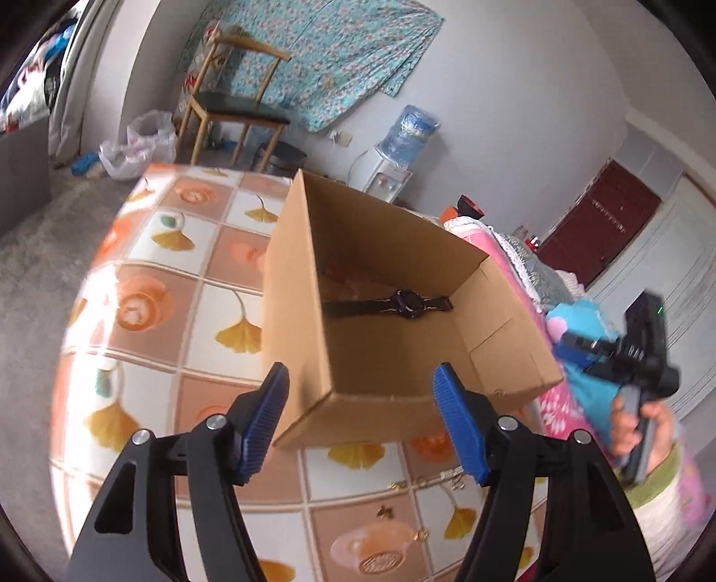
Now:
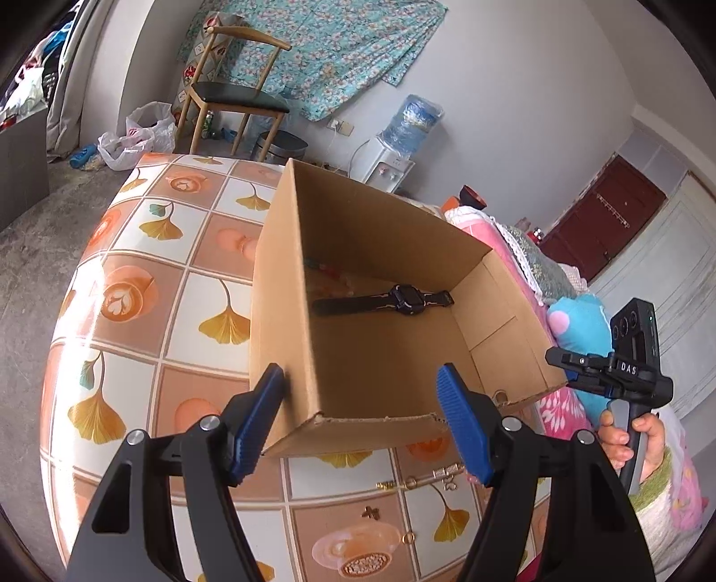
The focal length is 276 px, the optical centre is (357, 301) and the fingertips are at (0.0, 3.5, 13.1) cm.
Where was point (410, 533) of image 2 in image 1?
[422, 531]
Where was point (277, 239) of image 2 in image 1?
[288, 246]
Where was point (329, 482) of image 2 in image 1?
[345, 483]
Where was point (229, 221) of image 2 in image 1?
[239, 233]
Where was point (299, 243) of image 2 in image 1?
[311, 248]
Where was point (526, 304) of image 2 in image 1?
[524, 310]
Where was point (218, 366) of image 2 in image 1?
[236, 374]
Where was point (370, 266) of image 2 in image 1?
[374, 272]
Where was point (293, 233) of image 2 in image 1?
[305, 238]
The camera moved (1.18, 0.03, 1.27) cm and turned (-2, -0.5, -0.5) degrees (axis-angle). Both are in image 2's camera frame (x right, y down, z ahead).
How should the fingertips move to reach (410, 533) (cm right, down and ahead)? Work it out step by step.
In image 1: (422, 531)
Lens distortion: large, but it has little effect on this depth
Corrected for the turn = (422, 531) rotated by (2, 0.5, 0.5) degrees = (421, 516)
Parallax in y = 516 - 533 = -17 px
Pixels from centre = 516 - 301 = 215 px
Depth = (focal length * move down - pixels from centre * move ahead) / parallax = (276 * 0.03 - 215 * 1.27) / (-17) = (8.28 - 273.05) / (-17) = -264.77 / (-17) = 15.6 cm
Right of the camera: about 4.1 cm
Down from the camera: about 18.2 cm
Offset = (right, down, depth) - fingertips = (4.1, 18.2, 15.6) - (0.0, 3.5, 13.1) = (4.1, 14.7, 2.5) cm
Between the fingers? no
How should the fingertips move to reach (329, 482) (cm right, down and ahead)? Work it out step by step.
In image 1: (345, 483)
Lens distortion: too large to triangulate
Estimated depth: about 17.0 cm
Right of the camera: about -2.1 cm
Down from the camera: about 13.3 cm
Offset = (right, down, depth) - fingertips = (-2.1, 13.3, 17.0) - (0.0, 3.5, 13.1) = (-2.1, 9.8, 3.9) cm
Between the fingers? no
